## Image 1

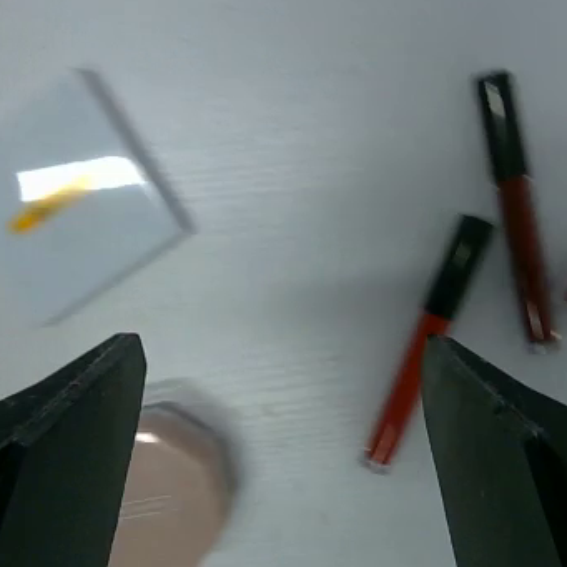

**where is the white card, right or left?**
left

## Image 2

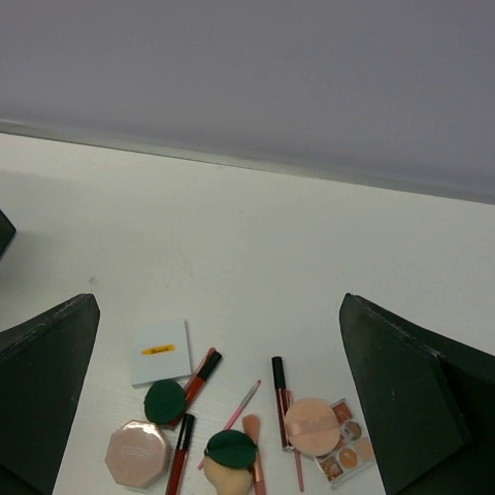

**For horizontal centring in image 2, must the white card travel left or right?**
right

